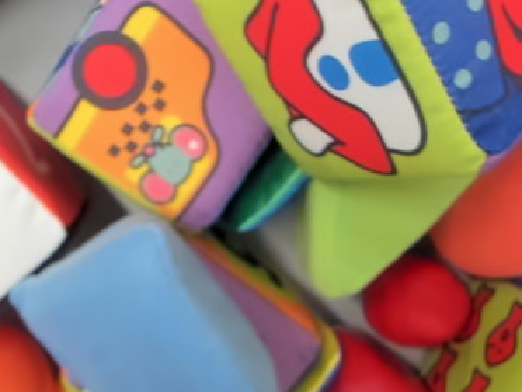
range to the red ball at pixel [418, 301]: 0.319 meters
